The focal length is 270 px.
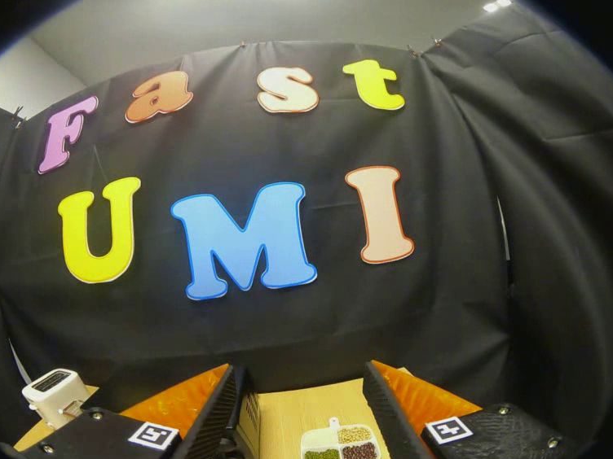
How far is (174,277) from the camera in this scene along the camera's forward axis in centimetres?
60.0

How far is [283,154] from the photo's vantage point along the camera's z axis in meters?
0.680

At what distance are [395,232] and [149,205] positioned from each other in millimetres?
676

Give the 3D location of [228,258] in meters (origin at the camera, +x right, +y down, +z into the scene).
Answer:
(-0.198, 0.081, 0.636)

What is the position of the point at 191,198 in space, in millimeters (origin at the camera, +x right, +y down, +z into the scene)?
(-294, -96, 625)

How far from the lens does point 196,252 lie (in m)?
0.621

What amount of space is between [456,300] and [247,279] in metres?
0.629

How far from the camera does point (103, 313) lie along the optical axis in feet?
1.736

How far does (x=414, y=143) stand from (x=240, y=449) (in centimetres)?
96.9

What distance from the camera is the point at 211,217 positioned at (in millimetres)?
633

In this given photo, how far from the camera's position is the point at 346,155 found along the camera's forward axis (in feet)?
2.322

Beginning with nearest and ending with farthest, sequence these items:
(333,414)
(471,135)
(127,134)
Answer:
1. (333,414)
2. (127,134)
3. (471,135)

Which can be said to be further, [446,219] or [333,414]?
[446,219]

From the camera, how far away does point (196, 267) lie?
619 mm

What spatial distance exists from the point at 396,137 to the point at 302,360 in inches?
31.45

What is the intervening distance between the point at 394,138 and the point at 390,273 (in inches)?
18.28

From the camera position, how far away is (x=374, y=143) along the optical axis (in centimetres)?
72.7

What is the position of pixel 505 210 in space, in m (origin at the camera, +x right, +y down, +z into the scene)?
(0.623, -0.091, 0.636)

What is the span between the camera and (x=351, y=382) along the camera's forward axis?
59.9cm

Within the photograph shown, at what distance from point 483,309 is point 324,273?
0.553 metres

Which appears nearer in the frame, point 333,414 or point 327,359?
point 333,414

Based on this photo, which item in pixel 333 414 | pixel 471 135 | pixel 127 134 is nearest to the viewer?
pixel 333 414
